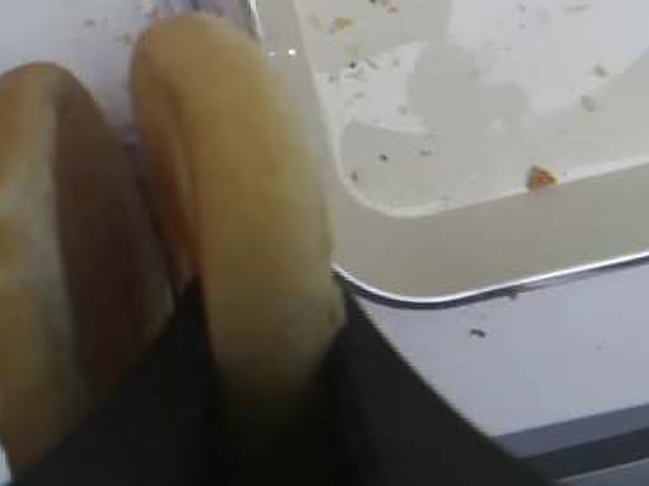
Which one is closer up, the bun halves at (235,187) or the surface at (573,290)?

the bun halves at (235,187)

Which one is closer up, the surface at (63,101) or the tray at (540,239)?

the surface at (63,101)

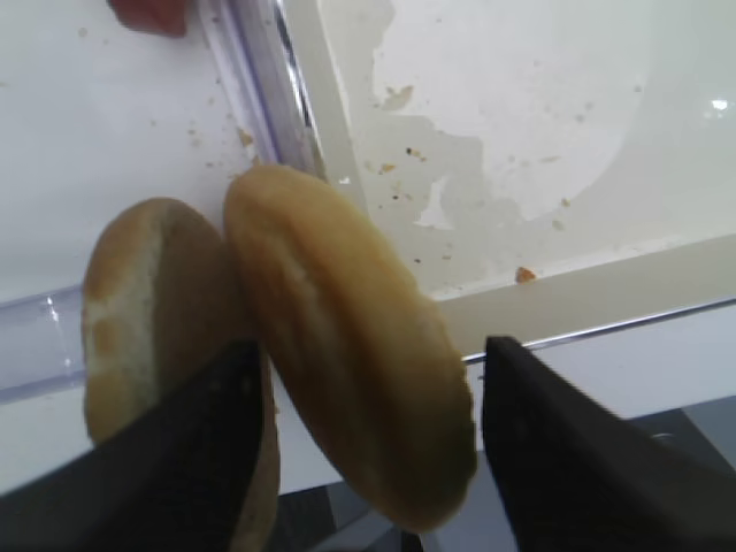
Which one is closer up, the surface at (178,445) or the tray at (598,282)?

the surface at (178,445)

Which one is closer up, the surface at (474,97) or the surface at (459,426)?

the surface at (459,426)

